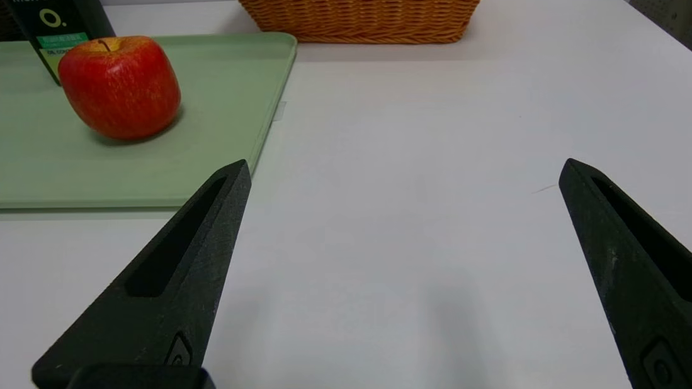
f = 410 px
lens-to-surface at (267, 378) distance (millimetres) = 187
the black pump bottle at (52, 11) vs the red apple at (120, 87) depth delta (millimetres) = 74
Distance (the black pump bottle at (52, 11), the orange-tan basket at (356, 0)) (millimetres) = 270
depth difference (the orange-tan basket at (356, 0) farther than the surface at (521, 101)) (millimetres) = 63
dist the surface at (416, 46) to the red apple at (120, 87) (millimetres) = 283
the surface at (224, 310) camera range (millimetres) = 215
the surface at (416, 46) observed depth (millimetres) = 430
